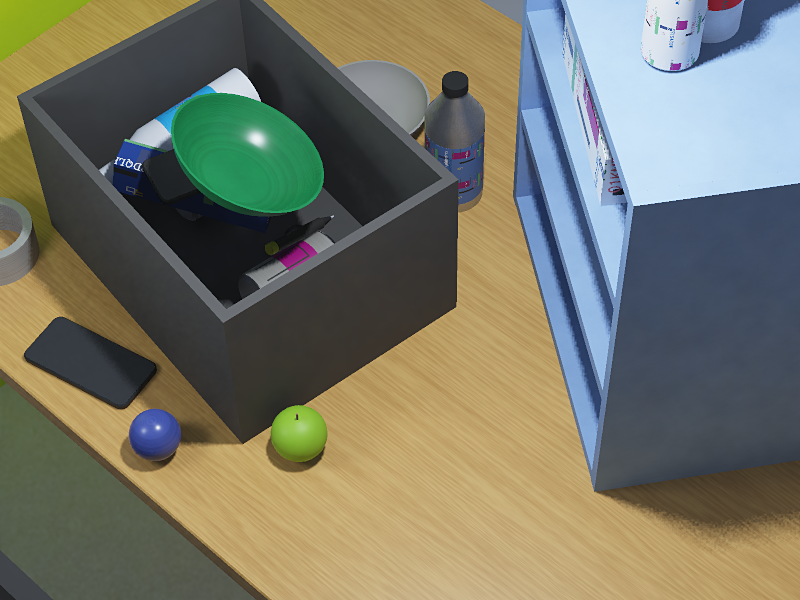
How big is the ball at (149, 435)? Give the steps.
Actual size ≈ 5.5 cm
Edge pixels: (128, 435), (180, 435)
Size in the image = 180 − 128 = 52 px
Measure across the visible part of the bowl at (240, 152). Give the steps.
Actual size ≈ 17.5 cm
Edge pixels: (175, 113), (315, 198)
Size in the image = √((315 − 175)² + (198 − 113)²) = 164 px
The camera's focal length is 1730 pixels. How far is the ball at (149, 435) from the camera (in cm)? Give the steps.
Distance from the camera = focal length × actual size ÷ size in the image = 1730 × 5.5 ÷ 52 = 183.0 cm
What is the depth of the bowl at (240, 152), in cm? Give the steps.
Distance from the camera = focal length × actual size ÷ size in the image = 1730 × 17.5 ÷ 164 = 184.6 cm
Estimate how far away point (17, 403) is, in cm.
271.7
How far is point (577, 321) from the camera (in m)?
1.956
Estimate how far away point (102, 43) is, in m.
2.266
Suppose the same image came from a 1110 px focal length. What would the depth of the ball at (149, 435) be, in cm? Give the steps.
Distance from the camera = focal length × actual size ÷ size in the image = 1110 × 5.5 ÷ 52 = 117.4 cm
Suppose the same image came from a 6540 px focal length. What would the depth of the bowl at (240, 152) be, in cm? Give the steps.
Distance from the camera = focal length × actual size ÷ size in the image = 6540 × 17.5 ÷ 164 = 697.9 cm
